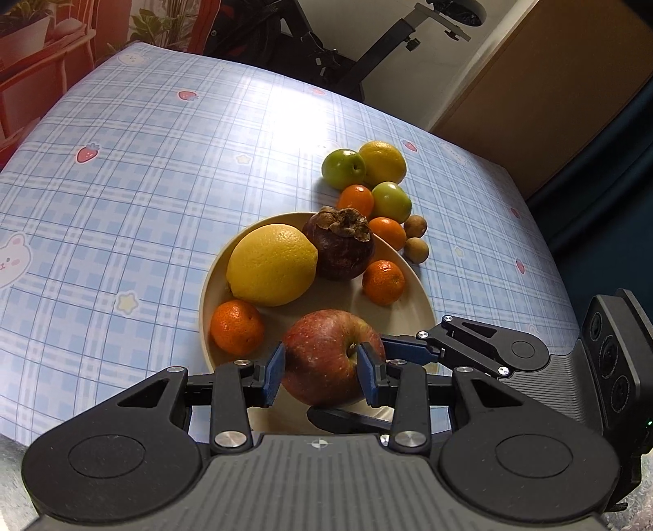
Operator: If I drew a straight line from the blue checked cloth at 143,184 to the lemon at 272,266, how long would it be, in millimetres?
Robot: I get 158 mm.
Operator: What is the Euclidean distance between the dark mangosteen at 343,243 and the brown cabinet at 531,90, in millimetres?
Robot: Straight line: 662 mm.
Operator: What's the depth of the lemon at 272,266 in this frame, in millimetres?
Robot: Depth: 182 mm.
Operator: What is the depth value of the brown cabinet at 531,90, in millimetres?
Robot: 479 mm from the camera.
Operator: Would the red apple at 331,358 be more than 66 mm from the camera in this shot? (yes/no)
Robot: yes
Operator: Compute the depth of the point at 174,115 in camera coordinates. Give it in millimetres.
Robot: That's 286 mm.
